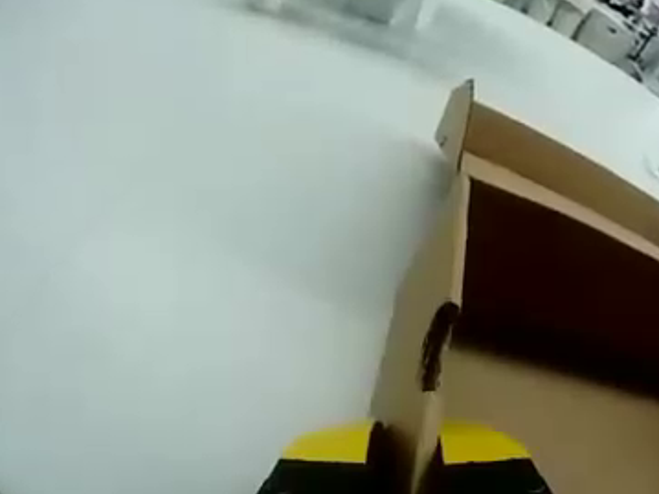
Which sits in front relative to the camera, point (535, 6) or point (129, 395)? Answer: point (129, 395)
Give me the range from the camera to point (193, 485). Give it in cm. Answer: 13.5
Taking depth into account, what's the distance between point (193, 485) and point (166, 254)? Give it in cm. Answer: 12.0
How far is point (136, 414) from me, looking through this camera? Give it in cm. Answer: 14.9
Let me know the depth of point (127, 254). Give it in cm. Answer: 19.9
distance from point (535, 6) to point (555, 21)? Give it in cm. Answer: 18.2
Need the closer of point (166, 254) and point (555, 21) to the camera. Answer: point (166, 254)
